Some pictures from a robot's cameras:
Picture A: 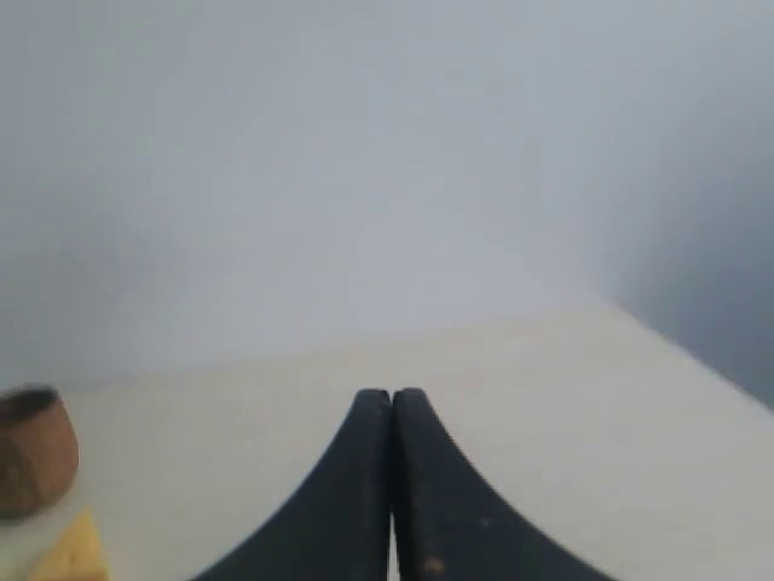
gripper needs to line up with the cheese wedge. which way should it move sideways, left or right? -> left
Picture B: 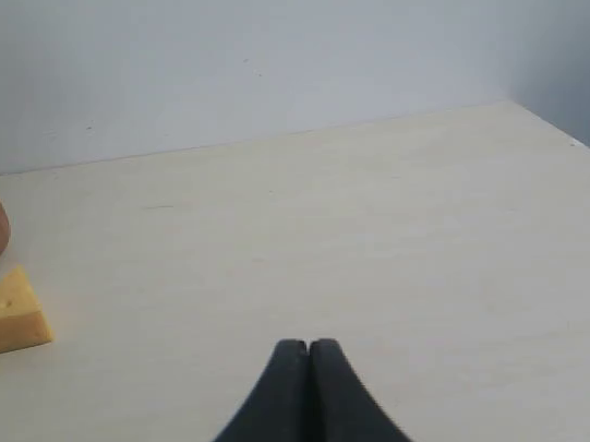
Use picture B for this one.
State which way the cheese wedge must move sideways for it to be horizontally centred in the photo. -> right
